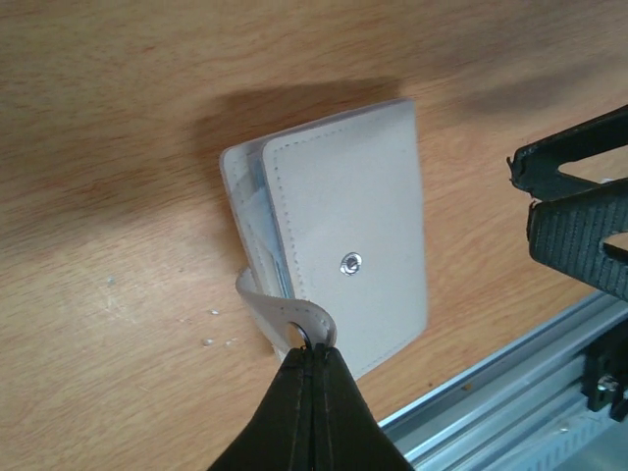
[request] In this image, which is closer: pixel column 69, row 112 or pixel column 615, row 227? Reply in plain English.
[reply] I'd say pixel column 615, row 227.
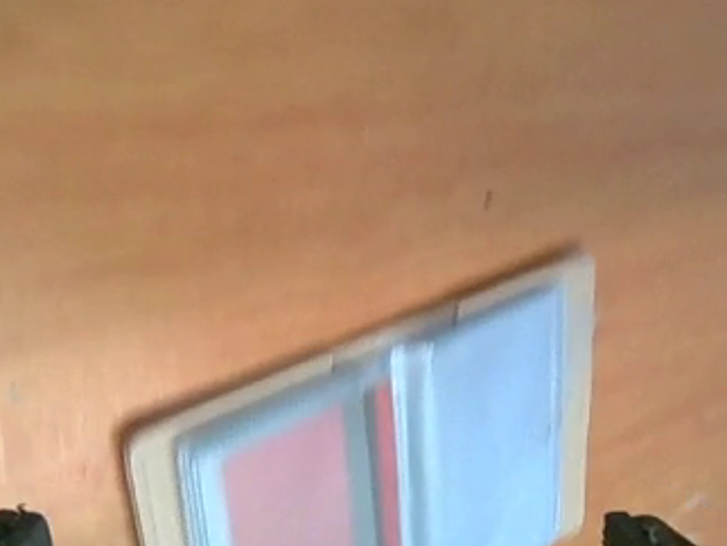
[request] In this image, which is closer: pixel column 127, row 34 or pixel column 380, row 224? Reply in plain English.
[reply] I'd say pixel column 127, row 34.
